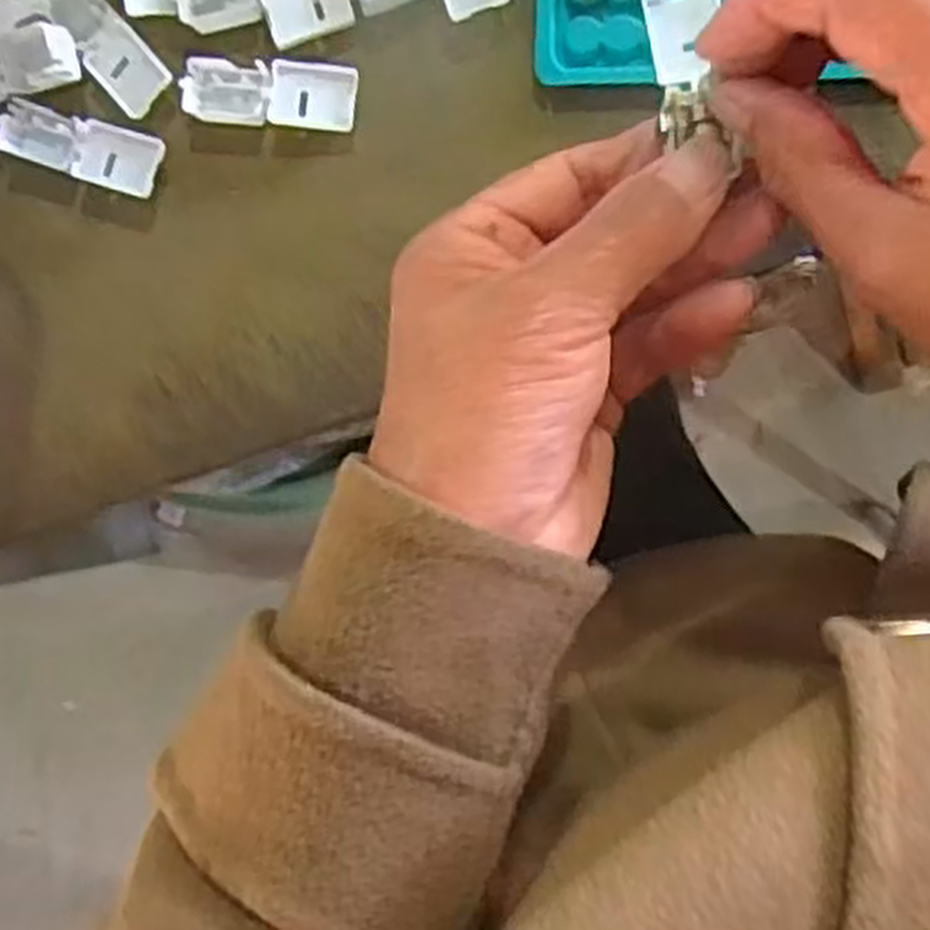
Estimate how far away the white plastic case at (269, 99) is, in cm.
34.3
